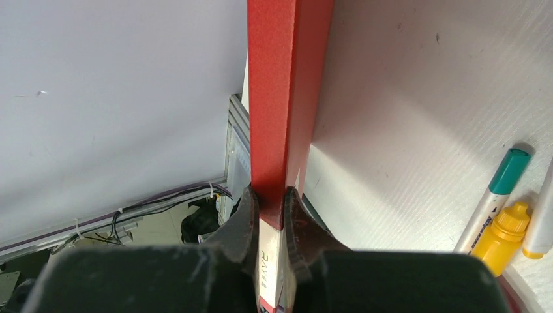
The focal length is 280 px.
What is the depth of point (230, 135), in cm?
64.3
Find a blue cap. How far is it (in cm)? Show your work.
Location: (517, 158)
Edge pixels: (497, 193), (522, 150)
Apparent size = sqrt((522 - 497)**2 + (193 - 150)**2) = 50 px
Actual size ~ 3.2 cm
Distance = focal length * actual size / apparent size = 280 * 3.2 / 50 = 17.9 cm
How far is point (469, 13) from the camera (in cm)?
18.3
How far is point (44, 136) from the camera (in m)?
0.46
